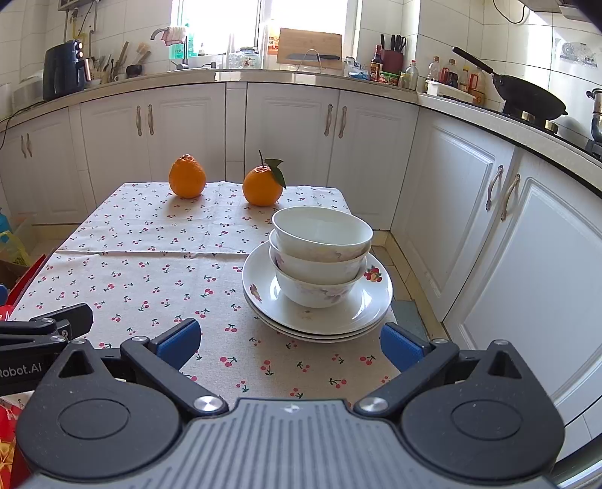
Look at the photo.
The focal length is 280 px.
Which has more distance from the camera: point column 352, row 46 or point column 84, row 77?
Point column 352, row 46 is further.
Which has more distance from the camera: point column 189, row 50 or point column 238, row 275?
Point column 189, row 50 is further.
Which has more distance from the camera: point column 338, row 223 or point column 335, row 176?
Point column 335, row 176 is further.
Would point column 496, row 262 be more than 300 mm from the camera in this shot? Answer yes or no.
yes
